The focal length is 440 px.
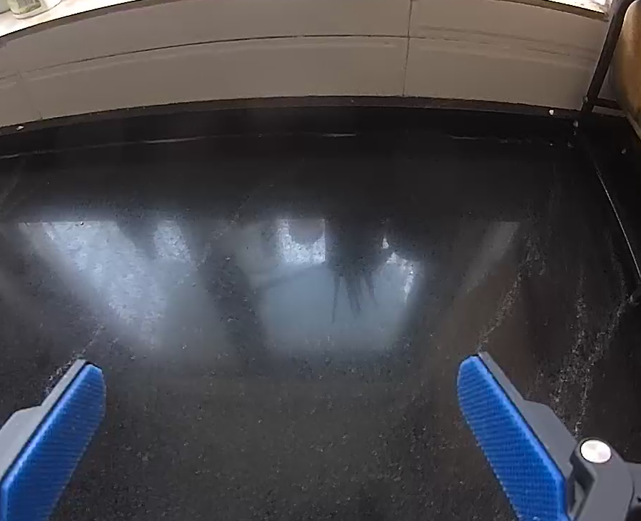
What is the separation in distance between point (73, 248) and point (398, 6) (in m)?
0.40

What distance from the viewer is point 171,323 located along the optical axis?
1.144 feet

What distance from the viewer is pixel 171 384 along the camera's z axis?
1.046ft

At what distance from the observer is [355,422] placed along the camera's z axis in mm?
303

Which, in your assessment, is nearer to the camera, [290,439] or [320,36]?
[290,439]

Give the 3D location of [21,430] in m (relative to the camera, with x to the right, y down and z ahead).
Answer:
(-0.062, 0.037, 0.072)

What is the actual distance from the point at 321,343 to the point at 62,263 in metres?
0.27

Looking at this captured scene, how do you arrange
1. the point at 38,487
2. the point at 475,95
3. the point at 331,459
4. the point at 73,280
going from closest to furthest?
the point at 38,487 → the point at 331,459 → the point at 73,280 → the point at 475,95

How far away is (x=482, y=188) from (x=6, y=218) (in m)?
0.54

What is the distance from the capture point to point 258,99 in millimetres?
450

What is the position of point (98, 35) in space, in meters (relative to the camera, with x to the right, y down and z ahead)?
(-0.230, -0.236, 0.372)

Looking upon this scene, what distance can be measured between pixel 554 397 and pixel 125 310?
36.8 cm

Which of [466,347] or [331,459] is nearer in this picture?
[331,459]

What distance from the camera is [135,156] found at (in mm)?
467

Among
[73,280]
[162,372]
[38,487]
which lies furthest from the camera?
[73,280]

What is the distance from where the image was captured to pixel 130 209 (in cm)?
42.1

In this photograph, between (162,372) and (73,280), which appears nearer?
(162,372)

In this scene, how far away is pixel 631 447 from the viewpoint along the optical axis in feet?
0.90

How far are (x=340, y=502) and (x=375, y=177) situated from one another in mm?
304

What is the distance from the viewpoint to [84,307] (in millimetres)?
356

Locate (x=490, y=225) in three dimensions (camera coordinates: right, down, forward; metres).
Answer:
(0.164, -0.033, 0.401)

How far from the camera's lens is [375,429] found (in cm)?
30.1

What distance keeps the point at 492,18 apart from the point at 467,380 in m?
0.39
